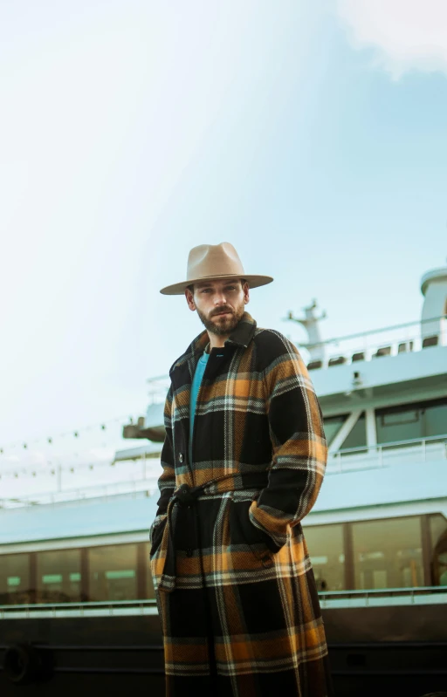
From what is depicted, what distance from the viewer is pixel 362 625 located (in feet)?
15.3

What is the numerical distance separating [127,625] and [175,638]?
330cm

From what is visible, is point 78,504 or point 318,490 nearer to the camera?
point 318,490

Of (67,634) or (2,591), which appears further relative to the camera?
(2,591)

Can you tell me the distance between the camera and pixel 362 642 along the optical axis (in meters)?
4.55

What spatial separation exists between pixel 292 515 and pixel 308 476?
0.40 feet

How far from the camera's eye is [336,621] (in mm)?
4719

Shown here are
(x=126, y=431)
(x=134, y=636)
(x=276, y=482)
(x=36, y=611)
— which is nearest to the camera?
(x=276, y=482)

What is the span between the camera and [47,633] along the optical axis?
5.79 meters

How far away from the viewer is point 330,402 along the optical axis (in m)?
7.20

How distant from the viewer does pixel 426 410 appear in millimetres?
6852

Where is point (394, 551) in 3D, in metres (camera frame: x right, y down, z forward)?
(1.13, 1.34, 5.35)

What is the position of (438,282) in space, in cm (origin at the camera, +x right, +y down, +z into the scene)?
(217, -67, 817)

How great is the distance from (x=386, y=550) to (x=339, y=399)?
1.96 metres

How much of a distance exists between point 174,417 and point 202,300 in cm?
38

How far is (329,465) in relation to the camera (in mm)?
6141

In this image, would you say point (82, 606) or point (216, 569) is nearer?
point (216, 569)

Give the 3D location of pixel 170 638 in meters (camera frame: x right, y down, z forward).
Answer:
(-0.15, 0.84, 2.36)

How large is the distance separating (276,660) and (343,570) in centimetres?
340

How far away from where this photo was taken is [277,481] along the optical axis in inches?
86.9

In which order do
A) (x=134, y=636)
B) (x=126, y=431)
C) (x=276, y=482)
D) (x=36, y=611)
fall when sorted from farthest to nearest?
(x=126, y=431), (x=36, y=611), (x=134, y=636), (x=276, y=482)

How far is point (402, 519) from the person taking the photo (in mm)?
5305

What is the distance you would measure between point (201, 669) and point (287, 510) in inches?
21.7
